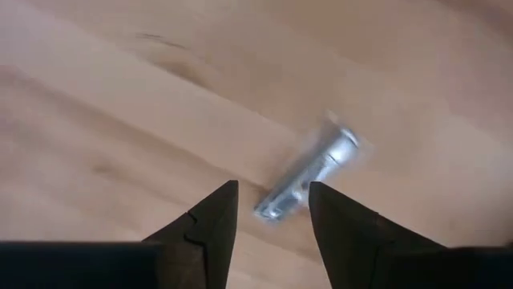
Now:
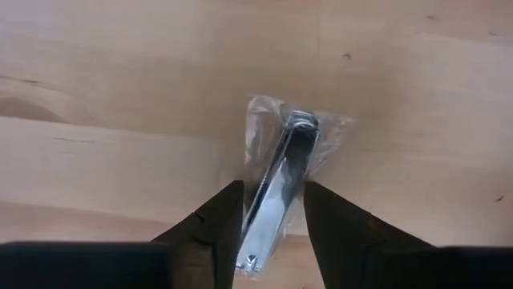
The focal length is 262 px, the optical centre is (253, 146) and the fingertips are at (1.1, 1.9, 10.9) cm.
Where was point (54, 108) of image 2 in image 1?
[208, 78]
